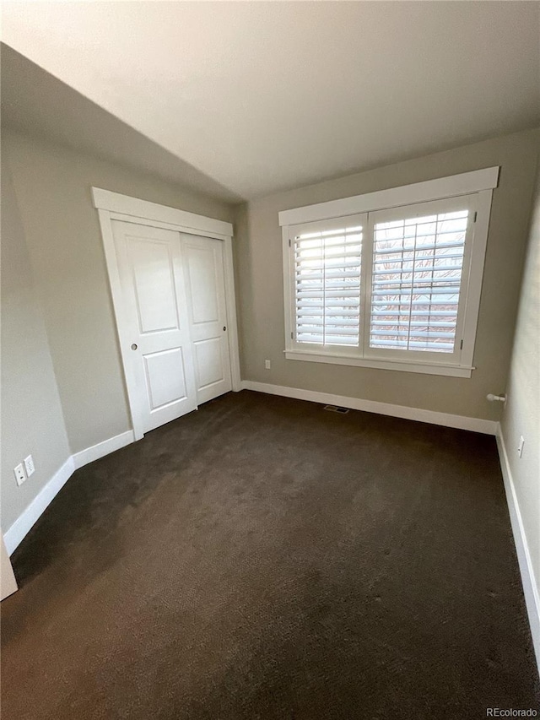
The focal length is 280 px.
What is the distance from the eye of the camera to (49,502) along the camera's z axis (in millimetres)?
1959

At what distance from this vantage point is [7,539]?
5.10ft

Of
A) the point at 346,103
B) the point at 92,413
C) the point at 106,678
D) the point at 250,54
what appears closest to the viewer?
the point at 106,678

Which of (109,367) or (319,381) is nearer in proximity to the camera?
(109,367)

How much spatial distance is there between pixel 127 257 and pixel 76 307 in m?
0.65

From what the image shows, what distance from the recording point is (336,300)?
312cm

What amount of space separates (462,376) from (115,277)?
323 cm

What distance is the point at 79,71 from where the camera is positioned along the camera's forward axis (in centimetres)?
145

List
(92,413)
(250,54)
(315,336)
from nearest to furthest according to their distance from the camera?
1. (250,54)
2. (92,413)
3. (315,336)

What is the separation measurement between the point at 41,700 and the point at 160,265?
2.85 metres

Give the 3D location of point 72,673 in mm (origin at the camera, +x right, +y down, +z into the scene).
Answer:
(-721, 1148, 1039)

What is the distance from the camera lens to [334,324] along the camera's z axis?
3193 millimetres

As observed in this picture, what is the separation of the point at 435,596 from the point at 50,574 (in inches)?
73.2

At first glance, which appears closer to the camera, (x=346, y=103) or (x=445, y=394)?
(x=346, y=103)

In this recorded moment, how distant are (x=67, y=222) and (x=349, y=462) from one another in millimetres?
2869

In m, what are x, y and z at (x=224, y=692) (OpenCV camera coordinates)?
(-0.16, 1.14, 0.97)

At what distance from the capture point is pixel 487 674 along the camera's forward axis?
99cm

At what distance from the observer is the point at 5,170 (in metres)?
1.83

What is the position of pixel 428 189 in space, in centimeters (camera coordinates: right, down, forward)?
(138, -148, 247)

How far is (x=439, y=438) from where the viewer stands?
2547 millimetres

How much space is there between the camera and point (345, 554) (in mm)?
1477

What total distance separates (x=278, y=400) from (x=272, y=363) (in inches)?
20.0

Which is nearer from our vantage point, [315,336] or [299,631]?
[299,631]
